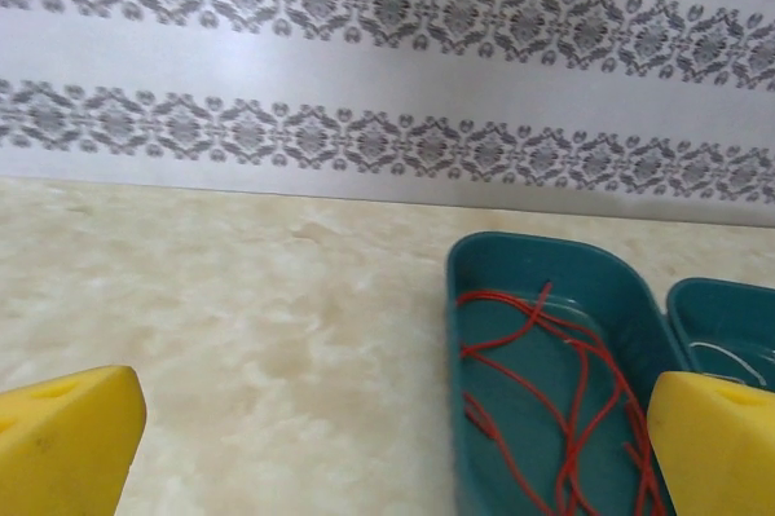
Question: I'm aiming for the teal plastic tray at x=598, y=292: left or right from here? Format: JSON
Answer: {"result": "right"}

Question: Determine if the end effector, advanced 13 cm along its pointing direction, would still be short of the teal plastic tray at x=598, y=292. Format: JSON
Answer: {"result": true}

